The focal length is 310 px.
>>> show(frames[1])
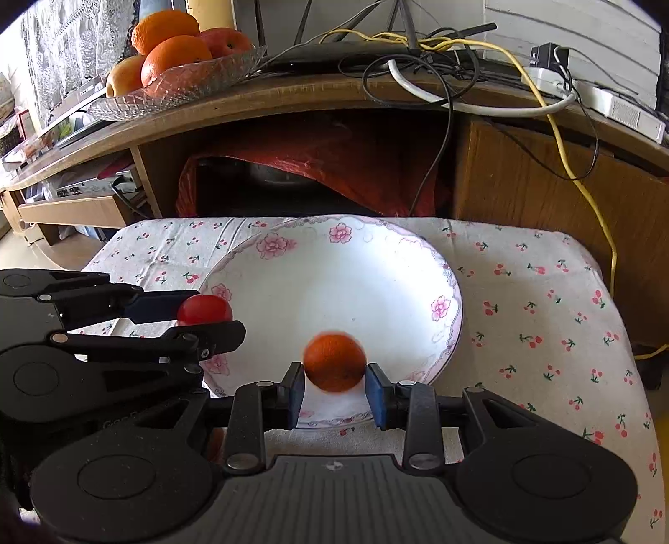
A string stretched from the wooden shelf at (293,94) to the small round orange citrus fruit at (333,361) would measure 23.7 centimeters.
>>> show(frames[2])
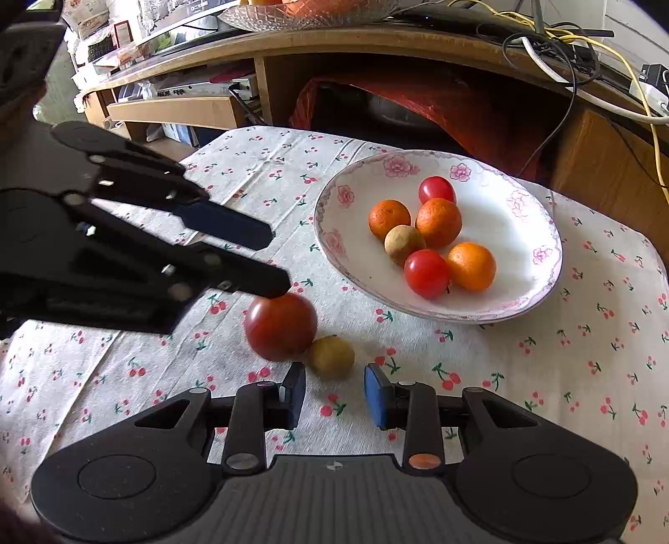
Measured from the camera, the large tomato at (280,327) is 15.8 centimeters away.
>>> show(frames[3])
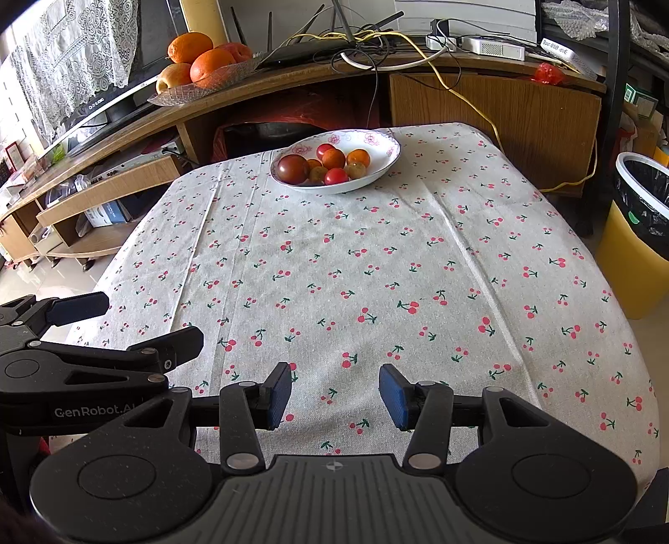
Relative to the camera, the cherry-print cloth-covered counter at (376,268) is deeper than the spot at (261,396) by 20.2 centimeters.
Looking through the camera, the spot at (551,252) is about 25.4 centimeters away.
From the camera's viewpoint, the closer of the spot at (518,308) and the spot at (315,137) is the spot at (518,308).
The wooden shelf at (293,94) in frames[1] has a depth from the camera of 23.8 centimeters.
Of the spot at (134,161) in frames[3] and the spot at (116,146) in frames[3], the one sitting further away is the spot at (134,161) in frames[3].
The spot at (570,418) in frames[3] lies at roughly 16.2 centimeters from the camera.
